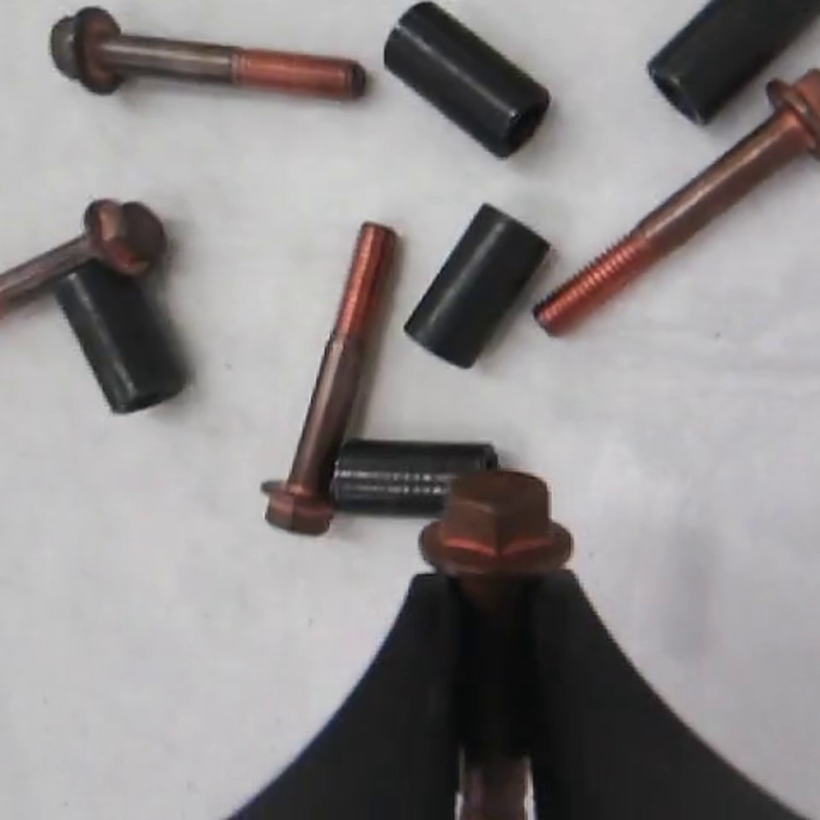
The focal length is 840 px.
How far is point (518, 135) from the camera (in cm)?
19.2
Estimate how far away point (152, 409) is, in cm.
22.0
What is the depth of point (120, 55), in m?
0.206
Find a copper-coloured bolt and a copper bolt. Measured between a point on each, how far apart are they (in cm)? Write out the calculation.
Copper-coloured bolt: at (301, 508), depth ≈ 19.3 cm
Copper bolt: at (814, 115), depth ≈ 17.1 cm
Gap in the image plane ≈ 13.7 cm
Depth gap = 19.3 − 17.1 = 2.2 cm
Straight-line distance = √(gap in the image plane² + depth gap²) = √(13.7² + 2.2²) = 13.9 cm
